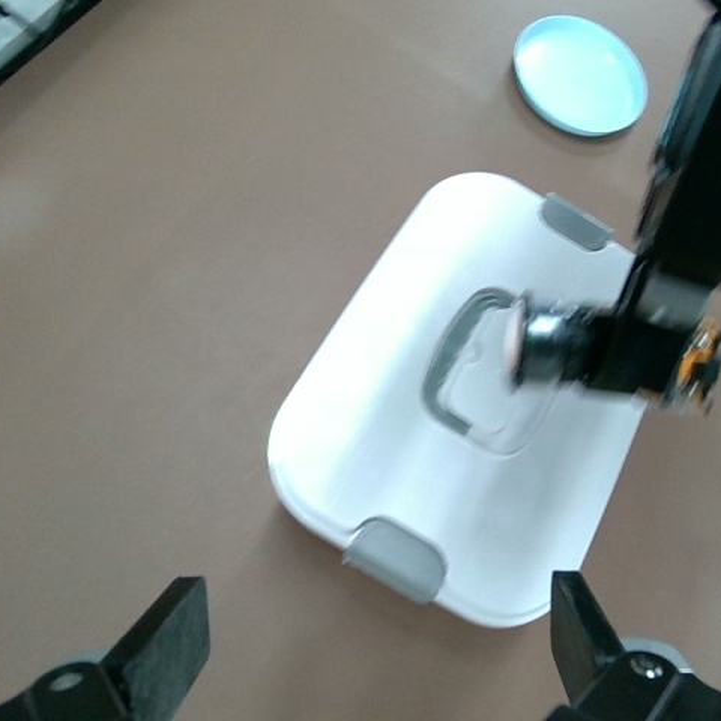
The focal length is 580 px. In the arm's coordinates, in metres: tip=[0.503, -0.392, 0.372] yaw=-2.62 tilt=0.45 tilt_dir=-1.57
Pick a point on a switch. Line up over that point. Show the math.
Switch: at (693, 377)
Where the gripper would land: (312, 559)
Error right in the image ≈ 0.212 m
Error up in the image ≈ 0.106 m
Image right, in the arm's axes = (cos(yaw), sin(yaw)) = (cos(-2.62), sin(-2.62)) = (-0.867, -0.498)
Image up, in the arm's axes = (-sin(yaw), cos(yaw)) = (0.498, -0.867)
Move = error right × image right + error up × image up = 0.212 × (-0.867, -0.498) + 0.106 × (0.498, -0.867) = (-0.131, -0.197) m
Target = tip + move = (0.503, -0.392) + (-0.131, -0.197) = (0.372, -0.589) m
Length of the move = √((-0.131)² + (-0.197)²) = 0.237 m
Lined up to begin with (within 0.02 m)? 0.237 ≥ 0.02, so no
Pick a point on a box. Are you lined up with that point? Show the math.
Box: at (370, 451)
Where the gripper would land: (312, 559)
Error right in the image ≈ 0.029 m
Error up in the image ≈ 0.074 m
Image right, in the arm's axes = (cos(yaw), sin(yaw)) = (cos(-2.62), sin(-2.62)) = (-0.867, -0.498)
Image up, in the arm's axes = (-sin(yaw), cos(yaw)) = (0.498, -0.867)
Move = error right × image right + error up × image up = 0.029 × (-0.867, -0.498) + 0.074 × (0.498, -0.867) = (0.012, -0.079) m
Target = tip + move = (0.503, -0.392) + (0.012, -0.079) = (0.515, -0.471) m
Length of the move = √(0.012² + (-0.079)²) = 0.080 m
Lined up (within 0.02 m)? 0.080 ≥ 0.02, so no
